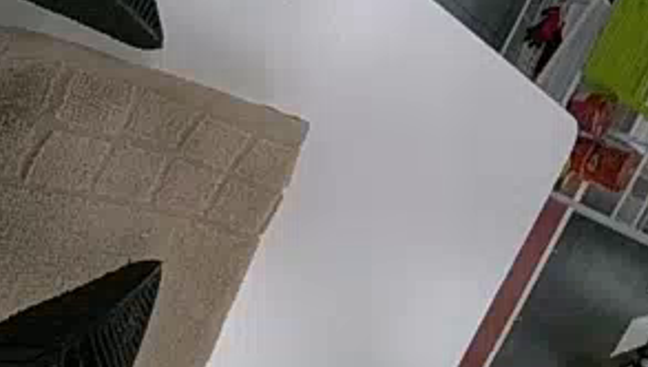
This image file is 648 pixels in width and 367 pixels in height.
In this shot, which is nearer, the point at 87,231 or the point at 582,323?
the point at 87,231

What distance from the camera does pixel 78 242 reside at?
0.22 meters

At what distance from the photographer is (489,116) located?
40.0 cm

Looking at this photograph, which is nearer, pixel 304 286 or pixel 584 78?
pixel 304 286

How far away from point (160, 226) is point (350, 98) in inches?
5.32

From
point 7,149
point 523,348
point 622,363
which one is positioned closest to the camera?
point 7,149

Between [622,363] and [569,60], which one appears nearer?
[569,60]

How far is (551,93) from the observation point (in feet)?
5.75

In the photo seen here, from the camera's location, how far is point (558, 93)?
175.8 centimetres

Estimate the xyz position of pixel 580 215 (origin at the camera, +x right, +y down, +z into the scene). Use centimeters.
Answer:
(165.5, 20.7, 301.9)

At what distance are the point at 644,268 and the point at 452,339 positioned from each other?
5.41 m

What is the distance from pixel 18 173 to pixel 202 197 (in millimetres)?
78

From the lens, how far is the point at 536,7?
65.73 inches

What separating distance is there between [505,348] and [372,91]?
3.33 m

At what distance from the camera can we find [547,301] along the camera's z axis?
3329 millimetres

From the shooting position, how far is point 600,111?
1361 mm

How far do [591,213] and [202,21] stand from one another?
139.2 cm

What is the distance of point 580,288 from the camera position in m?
3.70

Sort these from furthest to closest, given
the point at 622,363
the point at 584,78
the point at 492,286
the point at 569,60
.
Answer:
the point at 622,363 → the point at 569,60 → the point at 584,78 → the point at 492,286

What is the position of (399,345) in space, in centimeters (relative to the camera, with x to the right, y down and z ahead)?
(7.5, 16.0, 47.8)

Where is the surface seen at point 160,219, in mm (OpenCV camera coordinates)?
(-79, 17, 238)

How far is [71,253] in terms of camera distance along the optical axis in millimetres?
221

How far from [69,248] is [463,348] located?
1.604 feet
